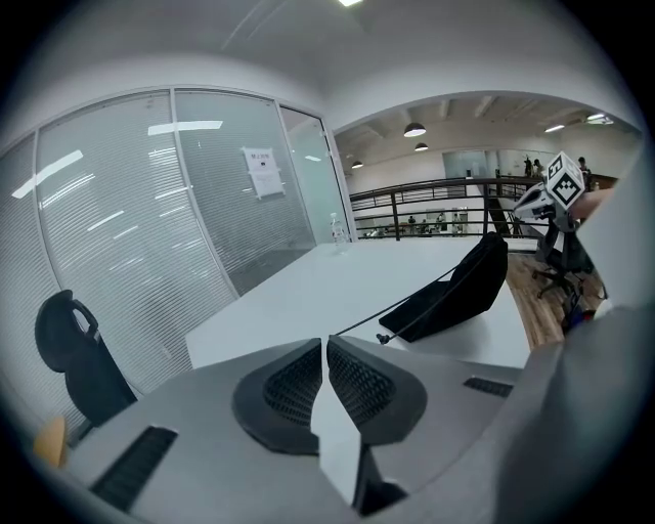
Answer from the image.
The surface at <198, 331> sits 49.7 centimeters from the camera.
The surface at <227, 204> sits 101.4 centimeters from the camera.
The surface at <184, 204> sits 77.3 centimeters from the camera.
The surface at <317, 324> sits 40.9 centimeters from the camera.
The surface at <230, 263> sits 106.4 centimeters from the camera.
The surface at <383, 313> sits 37.7 centimeters from the camera.
